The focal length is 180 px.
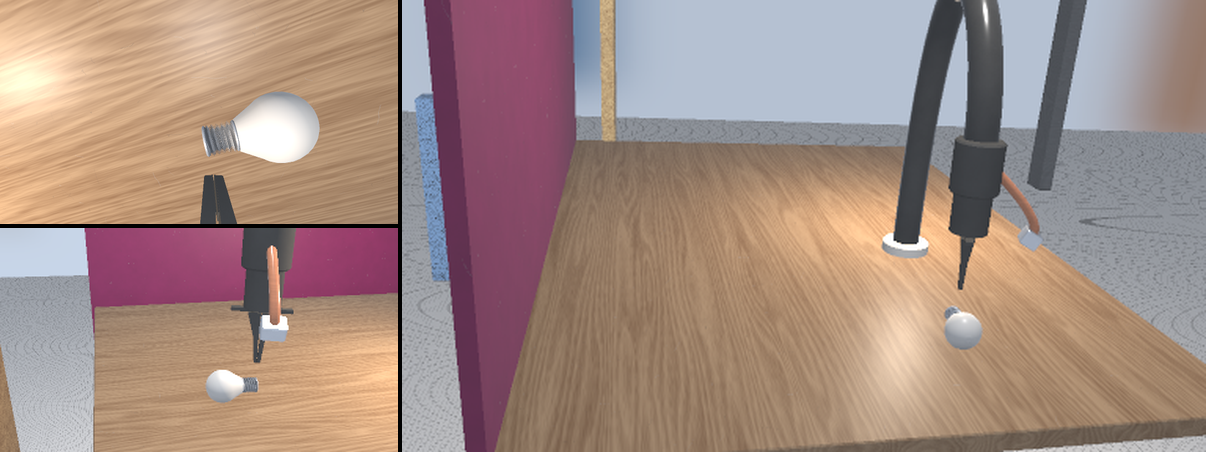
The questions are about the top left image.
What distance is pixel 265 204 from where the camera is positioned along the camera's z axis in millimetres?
227

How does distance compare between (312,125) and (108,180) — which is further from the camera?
(108,180)

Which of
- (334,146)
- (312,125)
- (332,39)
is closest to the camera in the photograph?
(312,125)

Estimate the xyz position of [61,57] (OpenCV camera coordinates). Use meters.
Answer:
(-0.108, -0.043, 0.143)

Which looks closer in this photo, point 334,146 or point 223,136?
point 223,136

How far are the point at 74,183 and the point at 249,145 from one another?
0.200 m

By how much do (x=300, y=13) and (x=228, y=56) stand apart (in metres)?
0.058

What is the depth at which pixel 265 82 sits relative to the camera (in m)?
0.155

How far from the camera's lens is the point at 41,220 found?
0.236 m

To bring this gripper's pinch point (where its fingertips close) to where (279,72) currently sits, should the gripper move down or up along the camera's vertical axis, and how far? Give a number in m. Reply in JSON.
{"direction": "up", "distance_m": 0.071}

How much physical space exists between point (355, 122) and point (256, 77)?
0.364ft

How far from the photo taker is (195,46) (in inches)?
5.53

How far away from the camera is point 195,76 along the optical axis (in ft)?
0.497

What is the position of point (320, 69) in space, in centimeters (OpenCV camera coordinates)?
(10.0, -3.5, 15.0)

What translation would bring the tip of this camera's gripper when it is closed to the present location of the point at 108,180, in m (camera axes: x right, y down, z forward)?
(-0.110, 0.038, 0.098)

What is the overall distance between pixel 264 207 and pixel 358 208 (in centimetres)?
12.1

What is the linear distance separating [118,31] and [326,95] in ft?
0.589

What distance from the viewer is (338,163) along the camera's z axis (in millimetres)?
198

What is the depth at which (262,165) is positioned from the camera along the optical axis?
198 millimetres

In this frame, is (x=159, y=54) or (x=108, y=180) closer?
(x=159, y=54)

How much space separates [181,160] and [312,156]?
5.47 inches

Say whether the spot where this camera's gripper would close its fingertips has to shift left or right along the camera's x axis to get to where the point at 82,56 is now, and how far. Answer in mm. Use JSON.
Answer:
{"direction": "left", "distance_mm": 99}

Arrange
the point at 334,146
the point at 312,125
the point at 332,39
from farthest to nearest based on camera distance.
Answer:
the point at 334,146 > the point at 332,39 > the point at 312,125

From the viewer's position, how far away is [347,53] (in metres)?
0.145

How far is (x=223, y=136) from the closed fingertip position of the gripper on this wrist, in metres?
0.040

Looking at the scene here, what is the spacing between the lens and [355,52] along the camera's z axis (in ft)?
0.473

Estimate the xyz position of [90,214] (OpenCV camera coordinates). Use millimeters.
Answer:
(-137, 130, 231)
